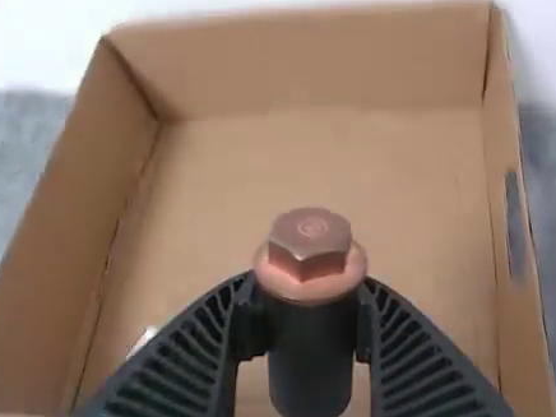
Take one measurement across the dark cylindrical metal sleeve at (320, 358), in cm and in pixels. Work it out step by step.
Real size ≈ 1.9 cm
Edge pixels: (267, 359), (352, 358)
Apparent size = √((352 − 267)² + (359 − 358)²) = 85 px
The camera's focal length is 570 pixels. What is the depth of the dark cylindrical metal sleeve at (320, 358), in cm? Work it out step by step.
Depth = focal length × real size ÷ apparent size = 570 × 1.9 ÷ 85 = 12.7 cm
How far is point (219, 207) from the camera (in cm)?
30.9
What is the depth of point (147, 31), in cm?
30.7
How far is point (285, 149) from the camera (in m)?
0.32
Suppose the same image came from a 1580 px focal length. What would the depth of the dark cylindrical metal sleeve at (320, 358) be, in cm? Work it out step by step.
Depth = focal length × real size ÷ apparent size = 1580 × 1.9 ÷ 85 = 35.3 cm
